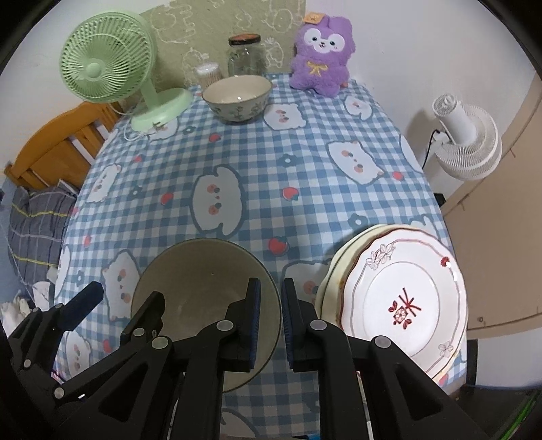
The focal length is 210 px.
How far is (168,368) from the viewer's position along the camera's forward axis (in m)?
0.057

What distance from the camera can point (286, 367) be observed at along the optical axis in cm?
19.6

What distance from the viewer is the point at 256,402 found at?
0.585ft

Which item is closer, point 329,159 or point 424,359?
point 424,359

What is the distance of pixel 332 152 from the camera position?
1.046ft

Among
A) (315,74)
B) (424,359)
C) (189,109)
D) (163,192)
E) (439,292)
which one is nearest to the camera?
(424,359)

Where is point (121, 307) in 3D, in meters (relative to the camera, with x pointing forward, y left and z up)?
(0.225, 0.208, -0.105)

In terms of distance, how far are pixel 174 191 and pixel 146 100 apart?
29.8 centimetres

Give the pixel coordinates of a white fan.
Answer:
(464,142)

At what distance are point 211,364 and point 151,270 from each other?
118 mm

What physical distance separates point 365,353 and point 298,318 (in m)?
0.033

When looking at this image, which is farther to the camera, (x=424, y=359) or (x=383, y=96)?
(x=383, y=96)

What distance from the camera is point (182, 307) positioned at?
15.8 cm

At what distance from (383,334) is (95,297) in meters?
0.279

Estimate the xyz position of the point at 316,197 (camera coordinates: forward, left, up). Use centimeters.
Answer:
(28.2, -6.6, 4.9)

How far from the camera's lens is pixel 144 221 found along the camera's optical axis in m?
0.278

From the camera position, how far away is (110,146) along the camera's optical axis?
0.368 meters

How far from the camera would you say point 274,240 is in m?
0.259
